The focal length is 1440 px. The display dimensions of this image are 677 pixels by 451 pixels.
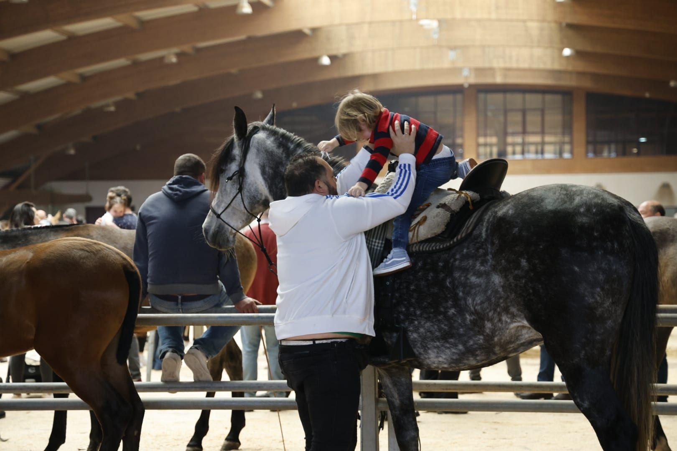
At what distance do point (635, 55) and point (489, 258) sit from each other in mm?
34003

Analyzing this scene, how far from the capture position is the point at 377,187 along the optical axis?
746 cm

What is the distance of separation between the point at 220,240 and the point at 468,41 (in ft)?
99.3

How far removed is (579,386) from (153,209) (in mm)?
4205

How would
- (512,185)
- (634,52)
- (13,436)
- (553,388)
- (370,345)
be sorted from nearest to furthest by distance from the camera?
(370,345), (553,388), (13,436), (634,52), (512,185)

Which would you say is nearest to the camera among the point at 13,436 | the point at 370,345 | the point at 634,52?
the point at 370,345

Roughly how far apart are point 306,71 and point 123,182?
16.4 meters

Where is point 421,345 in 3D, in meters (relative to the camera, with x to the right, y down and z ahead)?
(0.39, 0.56, 6.80)

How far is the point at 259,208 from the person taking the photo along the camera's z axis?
26.7ft

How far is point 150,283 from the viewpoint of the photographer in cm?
923

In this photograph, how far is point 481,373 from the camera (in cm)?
1847

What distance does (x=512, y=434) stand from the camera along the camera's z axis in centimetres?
1212

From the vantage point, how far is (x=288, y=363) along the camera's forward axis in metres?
5.95

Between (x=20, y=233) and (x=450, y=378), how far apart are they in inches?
215

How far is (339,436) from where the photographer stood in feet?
18.8

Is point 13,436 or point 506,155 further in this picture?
point 506,155

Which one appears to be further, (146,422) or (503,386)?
(146,422)

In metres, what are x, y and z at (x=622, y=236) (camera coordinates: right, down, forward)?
(1.19, 0.04, 6.05)

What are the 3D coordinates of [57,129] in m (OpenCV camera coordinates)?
(-8.92, -3.06, 45.84)

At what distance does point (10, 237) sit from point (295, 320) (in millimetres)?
5445

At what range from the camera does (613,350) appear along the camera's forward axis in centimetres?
605

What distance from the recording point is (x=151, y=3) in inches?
1065
